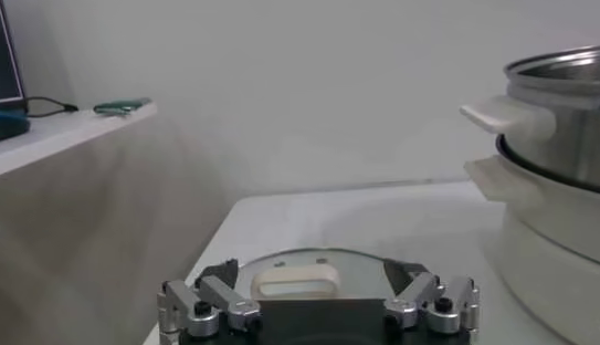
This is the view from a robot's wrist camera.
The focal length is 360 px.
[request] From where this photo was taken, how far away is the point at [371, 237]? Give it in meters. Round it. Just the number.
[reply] 0.51
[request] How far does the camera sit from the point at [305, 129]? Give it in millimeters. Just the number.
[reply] 659
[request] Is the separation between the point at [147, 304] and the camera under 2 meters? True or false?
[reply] true
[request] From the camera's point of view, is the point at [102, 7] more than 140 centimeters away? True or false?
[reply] false
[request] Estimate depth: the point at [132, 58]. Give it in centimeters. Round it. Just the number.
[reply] 66
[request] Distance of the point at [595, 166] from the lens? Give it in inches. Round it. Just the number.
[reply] 10
